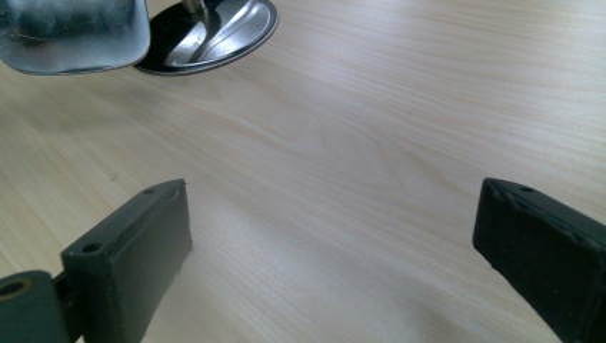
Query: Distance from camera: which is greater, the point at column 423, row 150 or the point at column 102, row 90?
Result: The point at column 102, row 90
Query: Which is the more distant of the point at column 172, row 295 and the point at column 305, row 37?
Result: The point at column 305, row 37
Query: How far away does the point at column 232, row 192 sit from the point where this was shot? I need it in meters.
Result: 0.172 m
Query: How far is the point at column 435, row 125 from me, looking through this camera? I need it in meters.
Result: 0.184 m
